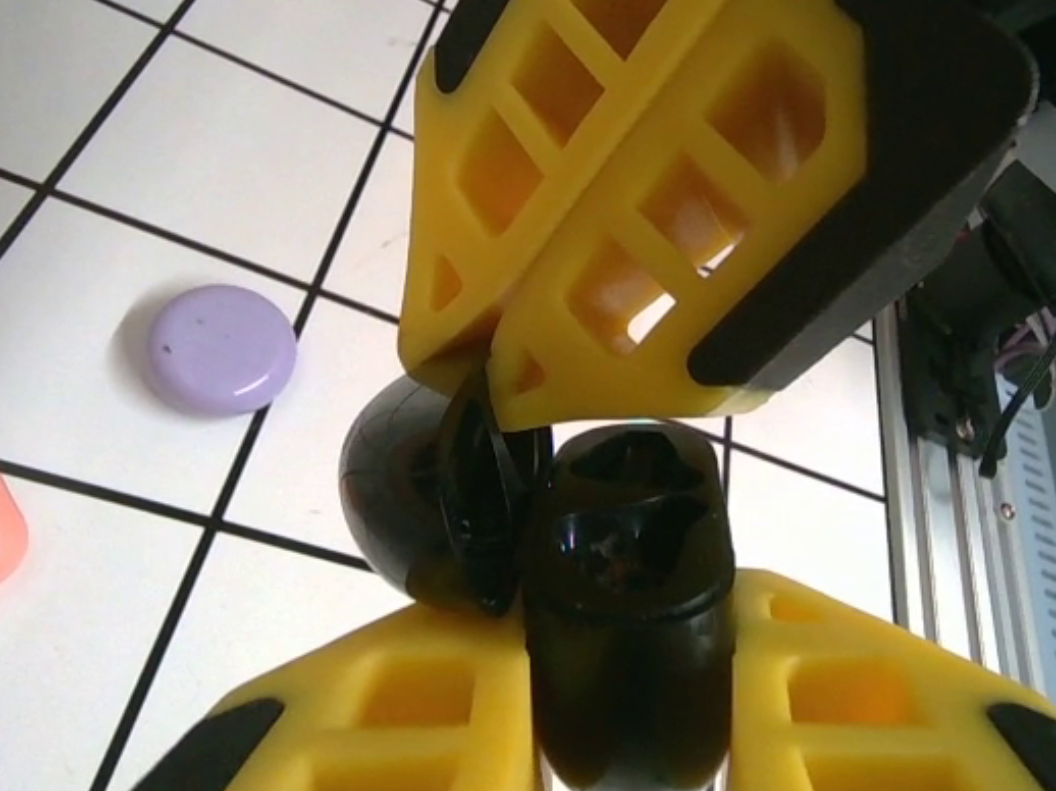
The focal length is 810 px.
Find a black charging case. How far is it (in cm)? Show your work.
Position in the image: (628, 561)
Opposite edges: (524, 612), (732, 612)
Apparent size = 732 - 524 = 208 px
Real size ~ 1.9 cm
Distance from the camera = focal length * real size / apparent size = 810 * 1.9 / 208 = 7.4 cm
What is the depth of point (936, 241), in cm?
7.3
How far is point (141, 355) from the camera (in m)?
0.283
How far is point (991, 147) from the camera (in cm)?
6.2
